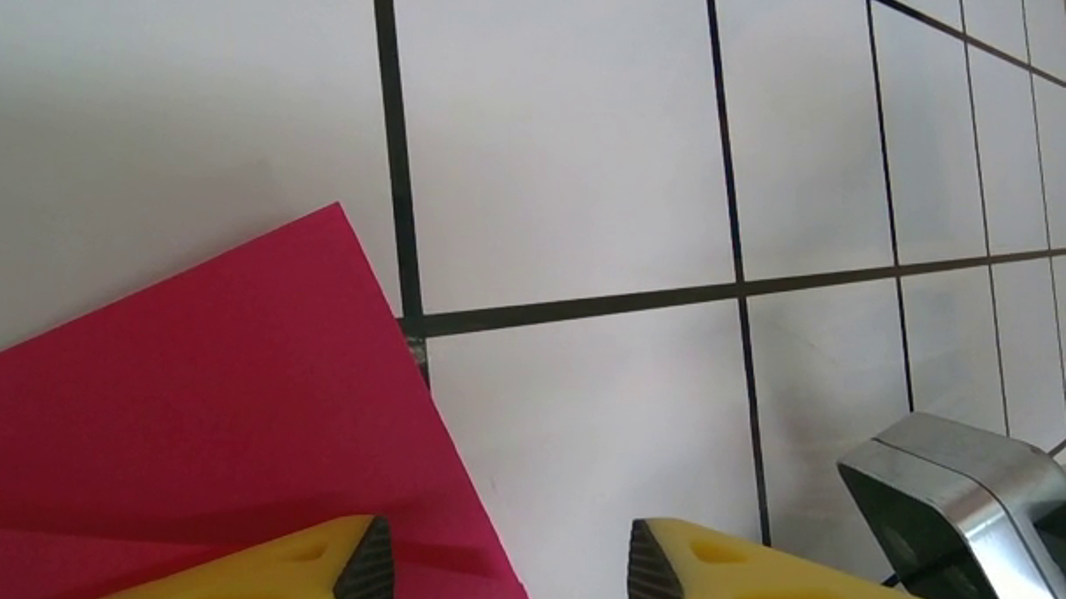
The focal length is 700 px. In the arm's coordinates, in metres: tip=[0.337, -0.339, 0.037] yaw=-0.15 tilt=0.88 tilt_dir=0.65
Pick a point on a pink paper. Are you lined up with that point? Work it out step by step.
Pink paper: at (171, 397)
Spot straight below the gripper: (424, 524)
Error right in the picture ≈ -0.038 m
Error up in the picture ≈ 0.019 m
Picture right, in the arm's axes = (cos(yaw), sin(yaw)) = (cos(-0.15), sin(-0.15)) = (0.989, -0.149)
Picture up, in the arm's axes = (-sin(yaw), cos(yaw)) = (0.149, 0.989)
Move = error right * picture right + error up * picture up = -0.038 * (0.989, -0.149) + 0.019 * (0.149, 0.989) = (-0.035, 0.024) m
Target = tip + move = (0.337, -0.339) + (-0.035, 0.024) = (0.302, -0.315) m
Distance to move = sqrt((-0.035)^2 + 0.024^2) = 0.042 m
Lined up (within 0.02 m)? 0.042 >= 0.02, so no
